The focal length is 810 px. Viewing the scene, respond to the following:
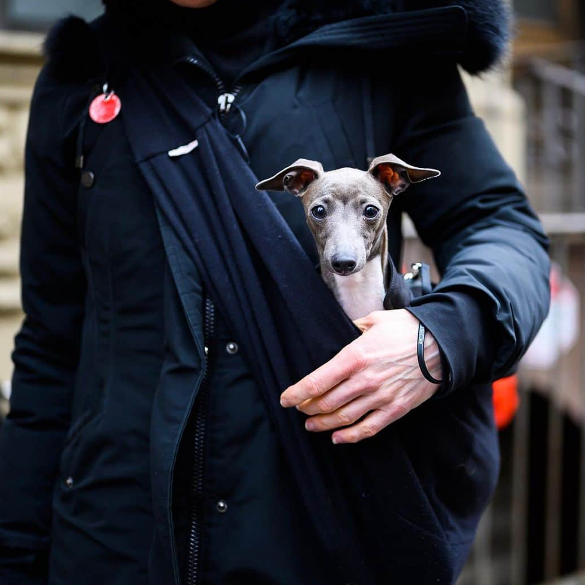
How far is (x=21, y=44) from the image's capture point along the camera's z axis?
484 centimetres

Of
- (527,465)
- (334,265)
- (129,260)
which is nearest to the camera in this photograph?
(334,265)

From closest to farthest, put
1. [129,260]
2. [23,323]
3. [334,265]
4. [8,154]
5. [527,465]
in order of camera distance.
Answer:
[334,265], [129,260], [23,323], [8,154], [527,465]

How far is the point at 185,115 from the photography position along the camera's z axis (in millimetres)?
1541

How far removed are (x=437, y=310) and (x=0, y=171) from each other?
4104mm

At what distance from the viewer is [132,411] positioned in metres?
1.60

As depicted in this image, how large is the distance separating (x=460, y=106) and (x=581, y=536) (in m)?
3.88

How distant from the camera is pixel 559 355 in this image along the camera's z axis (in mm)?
4514

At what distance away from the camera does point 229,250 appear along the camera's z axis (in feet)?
4.78

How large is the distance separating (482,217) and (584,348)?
4429 millimetres

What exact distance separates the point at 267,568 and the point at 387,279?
57cm

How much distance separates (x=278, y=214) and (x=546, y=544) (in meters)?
4.69

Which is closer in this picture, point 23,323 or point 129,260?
point 129,260

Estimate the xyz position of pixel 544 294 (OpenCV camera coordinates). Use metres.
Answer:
(0.48, 0.00, 1.54)

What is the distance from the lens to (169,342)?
59.8 inches

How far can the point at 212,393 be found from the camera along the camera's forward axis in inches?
59.2

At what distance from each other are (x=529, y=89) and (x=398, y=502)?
7340 millimetres

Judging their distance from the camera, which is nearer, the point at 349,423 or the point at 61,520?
the point at 349,423

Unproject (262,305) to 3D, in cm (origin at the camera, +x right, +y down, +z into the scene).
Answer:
(-5, 2, 142)

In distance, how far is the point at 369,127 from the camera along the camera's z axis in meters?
1.54

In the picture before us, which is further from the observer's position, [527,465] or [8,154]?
[527,465]

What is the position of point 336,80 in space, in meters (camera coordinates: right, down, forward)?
(0.09, -0.41, 1.56)

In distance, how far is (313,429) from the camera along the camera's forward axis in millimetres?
1380
